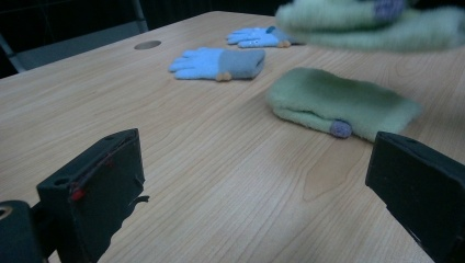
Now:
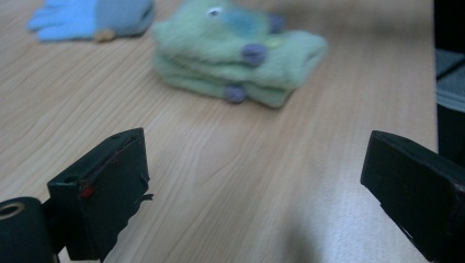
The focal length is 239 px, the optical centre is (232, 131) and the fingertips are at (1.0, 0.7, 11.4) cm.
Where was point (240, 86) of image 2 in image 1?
[347, 123]
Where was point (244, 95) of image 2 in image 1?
[349, 132]
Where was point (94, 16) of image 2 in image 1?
[218, 63]
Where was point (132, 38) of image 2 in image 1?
[245, 81]
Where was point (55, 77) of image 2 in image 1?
[185, 102]
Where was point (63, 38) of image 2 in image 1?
[192, 77]
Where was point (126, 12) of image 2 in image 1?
[243, 61]
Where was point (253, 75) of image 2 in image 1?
[359, 116]
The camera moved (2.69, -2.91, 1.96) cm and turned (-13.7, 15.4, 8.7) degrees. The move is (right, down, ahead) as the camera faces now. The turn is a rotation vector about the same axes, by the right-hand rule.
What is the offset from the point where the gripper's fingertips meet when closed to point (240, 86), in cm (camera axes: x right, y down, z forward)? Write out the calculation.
Match in image 1: (347, 123)
Lens distortion: small
With the camera's turn undone = (347, 123) rotated by (13.7, -15.4, -8.7) degrees = (272, 55)
Shift in x = 272 − 240 = 32 px
Pixels from centre = 272 − 232 = 40 px
Depth = (focal length × move right − pixels from centre × move ahead) / shift = (239 × 2.69 − 40 × 1.96) / 32 = (642.91 − 78.4) / 32 = 564.51 / 32 = 17.6 cm
Right of the camera = (x − centre x) × depth / focal length = (240 − 232) × 17.6 / 239 = 0.6 cm
Down from the camera = (y − centre y) × depth / focal length = (86 − 131) × 17.6 / 239 = -3.3 cm
From the fingertips = (right, down, depth) − fingertips = (0.6, -3.3, 17.6) − (1.0, 0.7, 11.4) = (-0.4, -4.0, 6.2) cm
If I closed now, would that point be between the fingertips? no
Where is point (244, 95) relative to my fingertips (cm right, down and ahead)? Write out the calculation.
Match in image 1: (349, 132)
Lens distortion: small
With the camera's turn undone = (349, 132) rotated by (13.7, -15.4, -8.7) degrees = (274, 64)
Shift in y = 64 − 95 = -31 px
Pixels from centre = 64 − 131 = -67 px
Depth = (focal length × move down − pixels from centre × move ahead) / shift = (239 × (-2.91) − (-67) × 1.96) / (-31) = (-695.49 − (-131.32)) / (-31) = -564.17 / (-31) = 18.2 cm
Right of the camera = (x − centre x) × depth / focal length = (244 − 232) × 18.2 / 239 = 0.9 cm
Down from the camera = (y − centre y) × depth / focal length = (95 − 131) × 18.2 / 239 = -2.7 cm
From the fingertips = (right, down, depth) − fingertips = (0.9, -2.7, 18.2) − (1.0, 0.7, 11.4) = (-0.1, -3.4, 6.8) cm
If I closed now, would that point be between the fingertips? no
